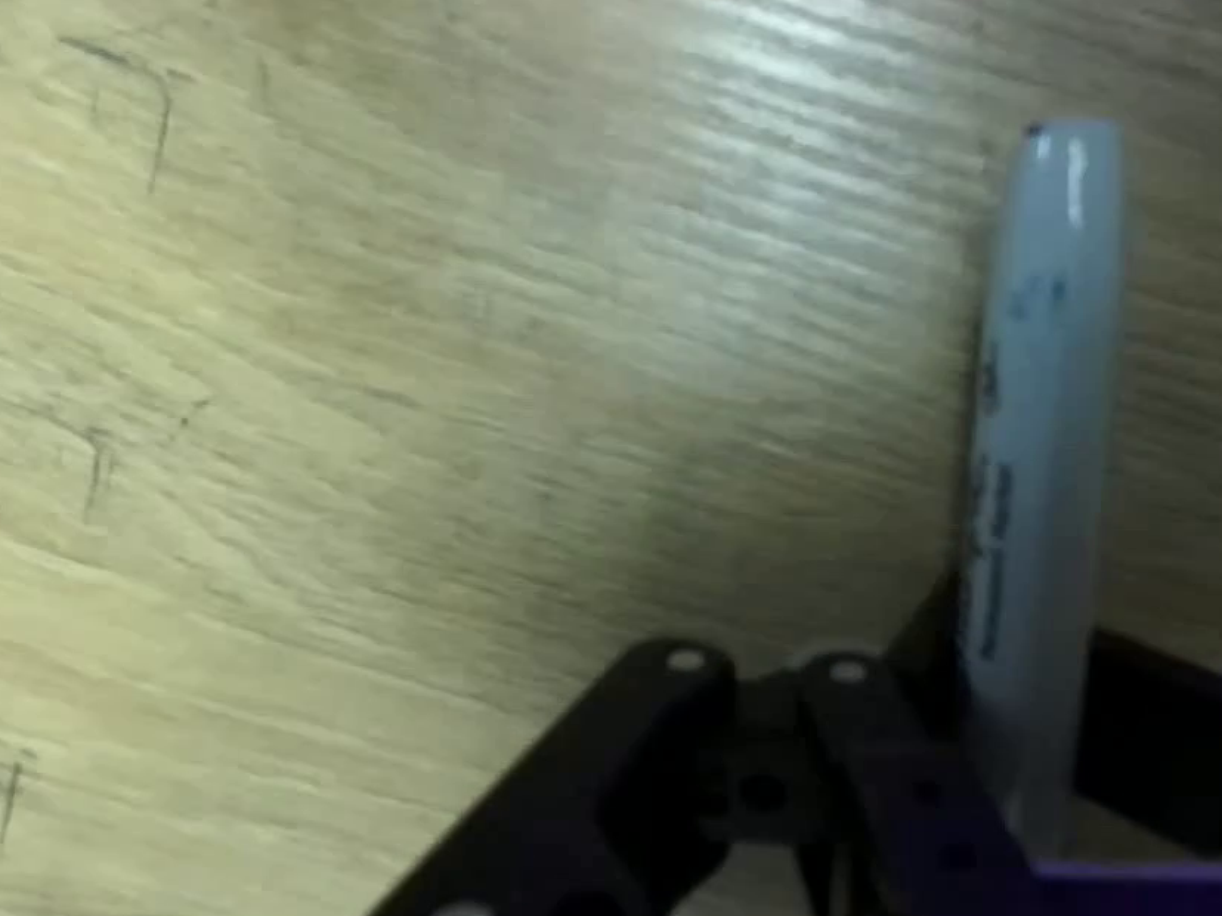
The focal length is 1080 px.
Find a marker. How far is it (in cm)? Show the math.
Location: (1048, 390)
Endpoints: (965, 479), (1103, 491)
Size in the image = √((1103 - 965)² + (491 - 479)²) = 139 px
Physical size ≈ 1.7 cm
Depth = focal length × physical size / size in the image = 1080 × 1.7 / 139 = 13.2 cm
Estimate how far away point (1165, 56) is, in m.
0.16
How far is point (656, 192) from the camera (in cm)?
16.7
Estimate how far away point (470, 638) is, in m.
0.18
